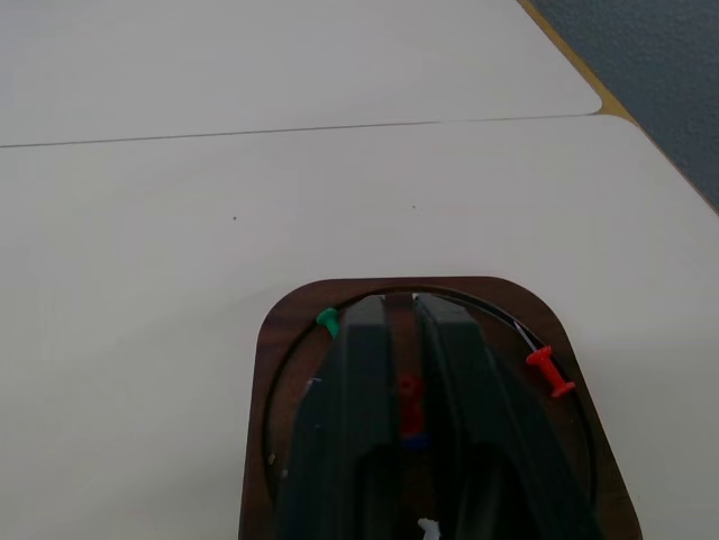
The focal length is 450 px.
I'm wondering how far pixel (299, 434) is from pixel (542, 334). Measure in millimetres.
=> 104
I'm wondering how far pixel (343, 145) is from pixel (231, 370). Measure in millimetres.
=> 120
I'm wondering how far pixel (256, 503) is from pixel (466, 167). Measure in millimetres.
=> 164
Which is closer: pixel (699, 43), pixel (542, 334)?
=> pixel (542, 334)
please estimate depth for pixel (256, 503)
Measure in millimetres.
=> 109
